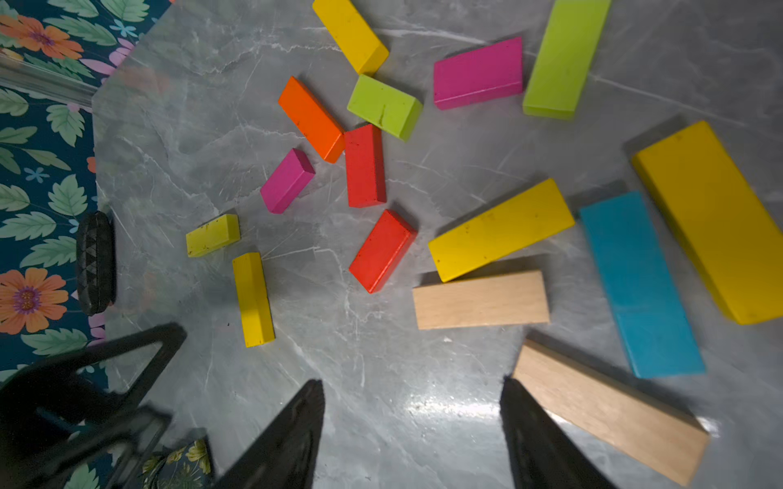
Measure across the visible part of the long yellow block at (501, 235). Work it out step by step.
Physical size ≈ 2.9 cm
Edge pixels: (489, 210), (509, 253)
Size in pixels = √((509 − 489)² + (253 − 210)²) = 47 px
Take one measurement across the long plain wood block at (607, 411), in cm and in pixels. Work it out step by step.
Physical size ≈ 3.2 cm
Edge pixels: (594, 435), (623, 384)
Size in pixels = √((623 − 594)² + (435 − 384)²) = 59 px
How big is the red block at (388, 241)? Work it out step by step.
Physical size ≈ 6.1 cm
Edge pixels: (361, 283), (403, 219)
Size in pixels = √((403 − 361)² + (283 − 219)²) = 77 px
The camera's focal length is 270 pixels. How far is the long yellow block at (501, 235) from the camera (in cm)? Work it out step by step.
Distance from the camera = focal length × physical size ÷ size in pixels = 270 × 2.9 ÷ 47 = 16.7 cm
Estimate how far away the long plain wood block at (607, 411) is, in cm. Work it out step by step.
Distance from the camera = focal length × physical size ÷ size in pixels = 270 × 3.2 ÷ 59 = 14.6 cm
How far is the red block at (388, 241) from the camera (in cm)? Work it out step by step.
Distance from the camera = focal length × physical size ÷ size in pixels = 270 × 6.1 ÷ 77 = 21.4 cm
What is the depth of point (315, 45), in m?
0.271
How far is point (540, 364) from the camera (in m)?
0.167
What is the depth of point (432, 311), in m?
0.198
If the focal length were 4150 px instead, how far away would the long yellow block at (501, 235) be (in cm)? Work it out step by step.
Distance from the camera = focal length × physical size ÷ size in pixels = 4150 × 2.9 ÷ 47 = 256.1 cm
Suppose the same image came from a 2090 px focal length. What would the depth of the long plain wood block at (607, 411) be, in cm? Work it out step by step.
Distance from the camera = focal length × physical size ÷ size in pixels = 2090 × 3.2 ÷ 59 = 113.4 cm
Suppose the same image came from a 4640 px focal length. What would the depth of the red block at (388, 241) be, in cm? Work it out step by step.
Distance from the camera = focal length × physical size ÷ size in pixels = 4640 × 6.1 ÷ 77 = 367.6 cm
